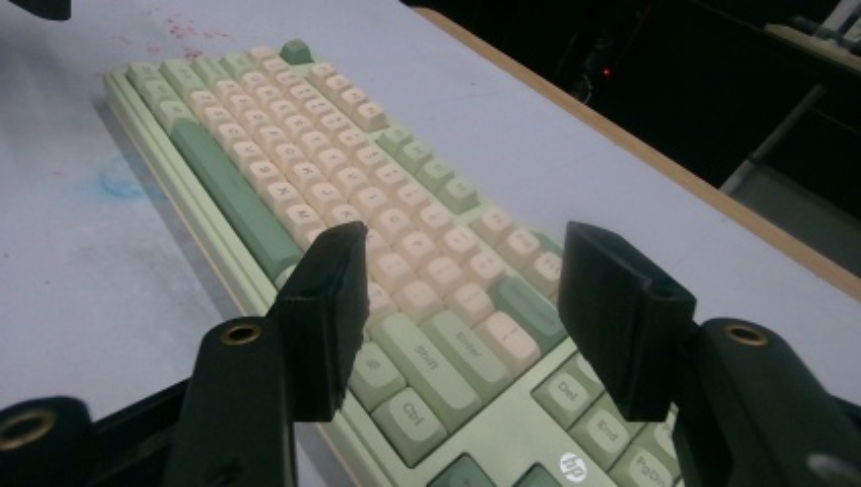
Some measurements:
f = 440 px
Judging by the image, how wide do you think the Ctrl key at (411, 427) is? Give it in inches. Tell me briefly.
From the image, the width of the Ctrl key at (411, 427) is estimated at 0.6in.
